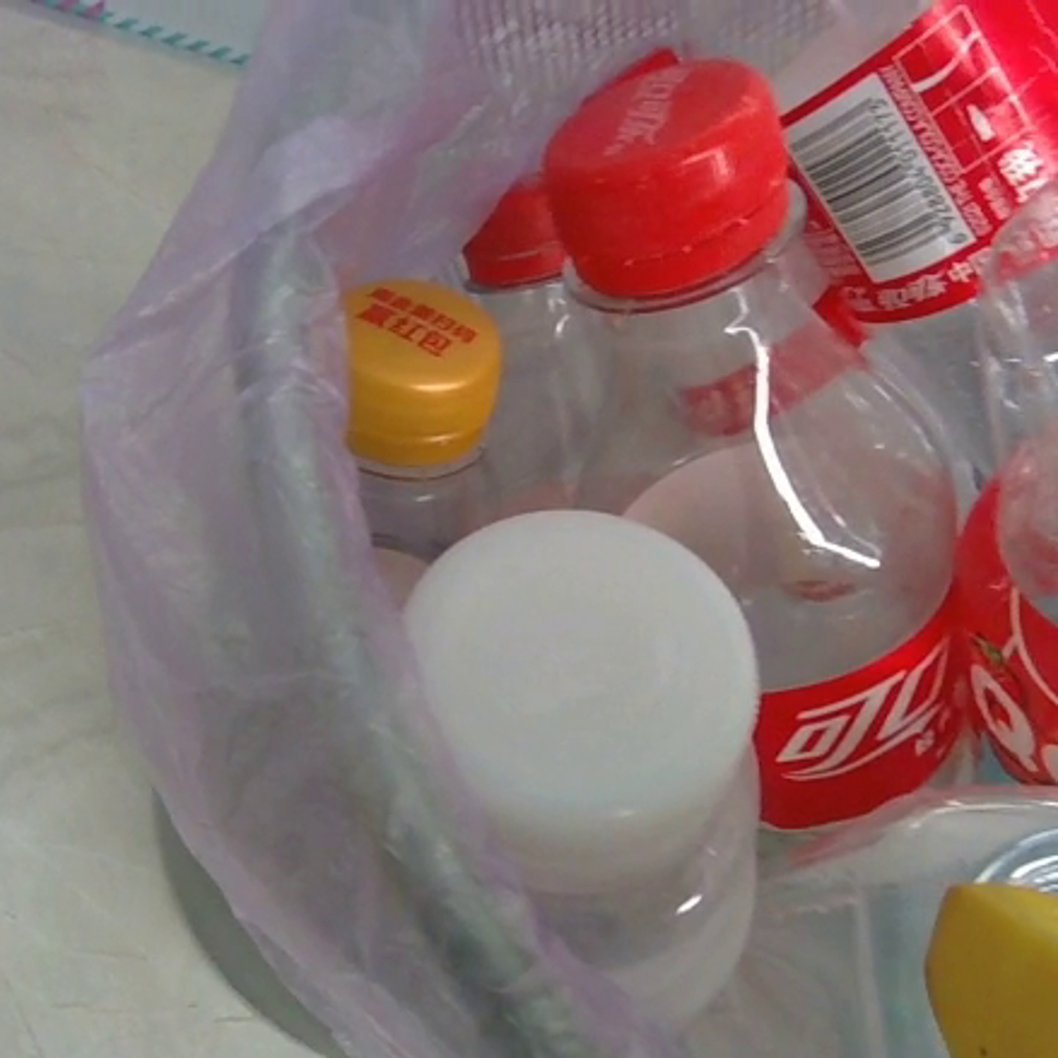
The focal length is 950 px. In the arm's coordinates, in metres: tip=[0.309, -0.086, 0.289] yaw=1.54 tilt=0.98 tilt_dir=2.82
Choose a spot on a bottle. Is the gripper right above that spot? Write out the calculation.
Bottle: at (586, 656)
Spot straight below the gripper: (125, 1020)
Offset right in the image: about 0.011 m
Offset up in the image: about 0.027 m
Image right, in the arm's axes = (cos(yaw), sin(yaw)) = (cos(1.54), sin(1.54)) = (0.031, 1.000)
Image up, in the arm's axes = (-sin(yaw), cos(yaw)) = (-1.000, 0.031)
Move = offset right * image right + offset up * image up = 0.011 * (0.031, 1.000) + 0.027 * (-1.000, 0.031) = (-0.027, 0.012) m
New position = tip + move = (0.309, -0.086) + (-0.027, 0.012) = (0.282, -0.074) m
Distance to move = sqrt((-0.027)^2 + 0.012^2) = 0.030 m
Lined up (within 0.02 m)? 0.030 >= 0.02, so no
